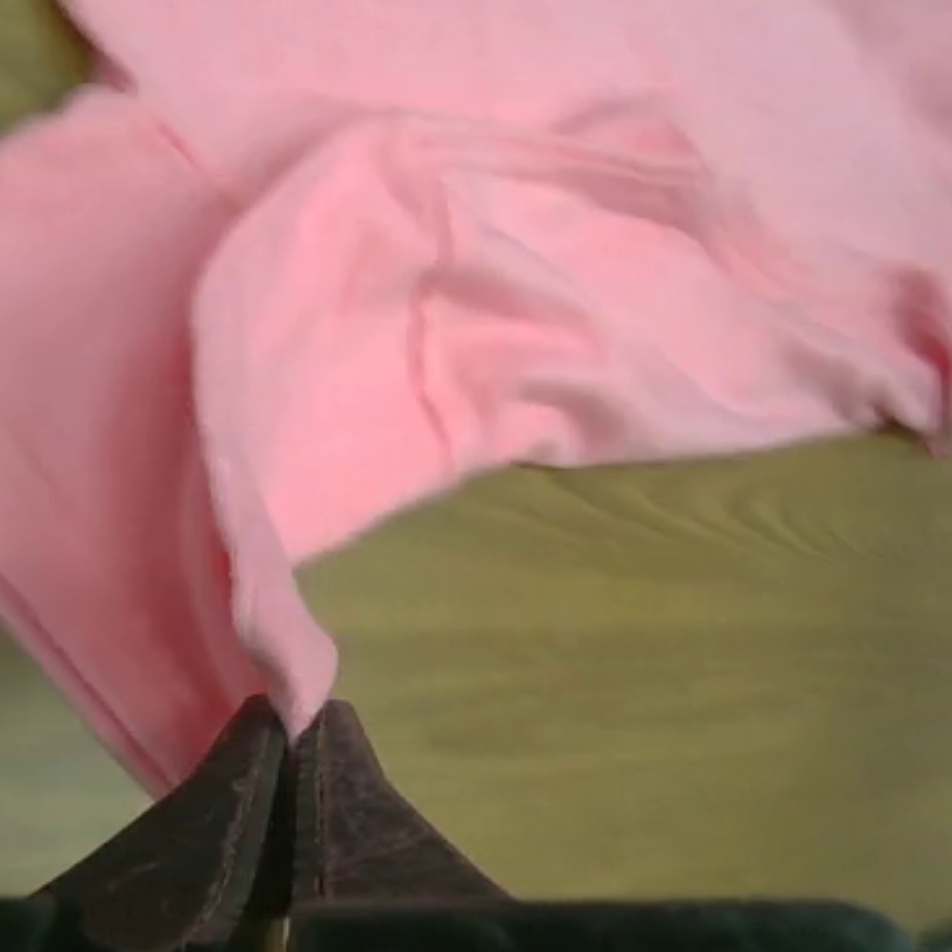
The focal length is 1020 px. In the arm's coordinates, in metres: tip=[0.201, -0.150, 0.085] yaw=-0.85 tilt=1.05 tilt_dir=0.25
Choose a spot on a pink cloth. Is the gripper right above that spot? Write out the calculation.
Pink cloth: pixel (365, 240)
Spot straight below the gripper: (77, 685)
Gap right in the picture ≈ 0.062 m
Gap up in the picture ≈ 0.100 m
Picture right, in the arm's axes = (cos(yaw), sin(yaw)) = (cos(-0.85), sin(-0.85)) = (0.660, -0.751)
Picture up, in the arm's axes = (-sin(yaw), cos(yaw)) = (0.751, 0.660)
Move = gap right × picture right + gap up × picture up = 0.062 × (0.660, -0.751) + 0.100 × (0.751, 0.660) = (0.116, 0.019) m
Target = tip + move = (0.201, -0.150) + (0.116, 0.019) = (0.317, -0.131) m
Length of the move = √(0.116² + 0.019²) = 0.118 m
Lined up (within 0.02 m)? 0.118 ≥ 0.02, so no
